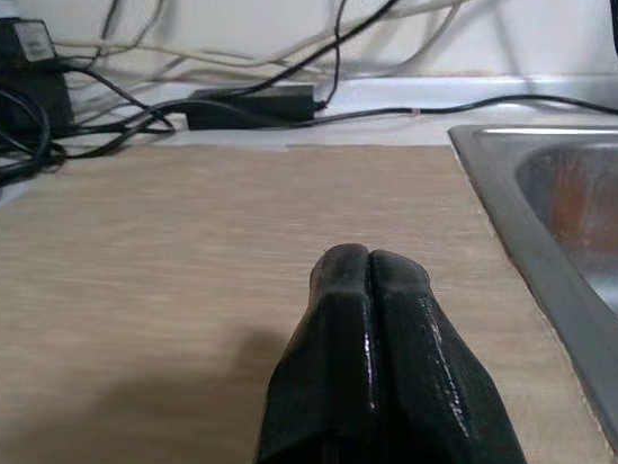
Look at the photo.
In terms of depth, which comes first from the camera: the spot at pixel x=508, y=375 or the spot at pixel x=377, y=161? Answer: The spot at pixel x=508, y=375 is closer to the camera.
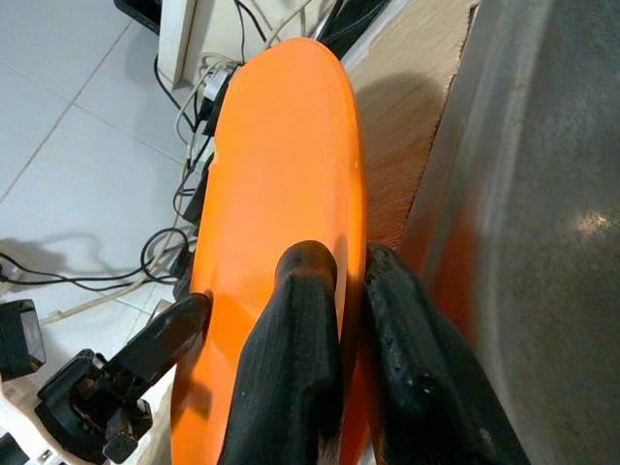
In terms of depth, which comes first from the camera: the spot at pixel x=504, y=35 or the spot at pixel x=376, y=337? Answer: The spot at pixel x=376, y=337 is closer to the camera.
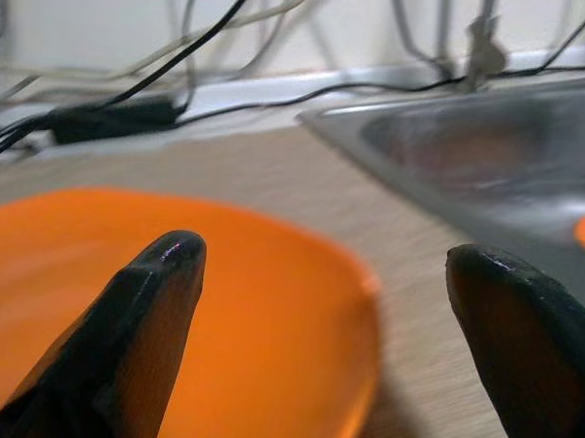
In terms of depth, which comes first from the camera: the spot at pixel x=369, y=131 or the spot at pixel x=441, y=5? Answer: The spot at pixel x=369, y=131 is closer to the camera.
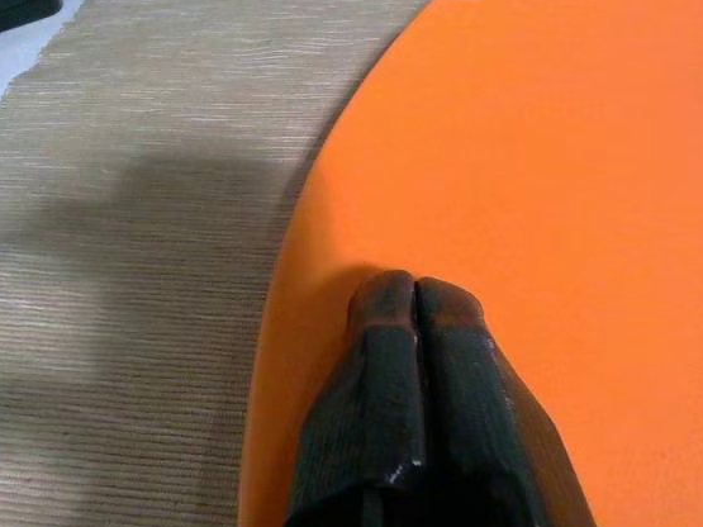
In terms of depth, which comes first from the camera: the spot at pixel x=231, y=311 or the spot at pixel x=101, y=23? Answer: The spot at pixel x=231, y=311 is closer to the camera.
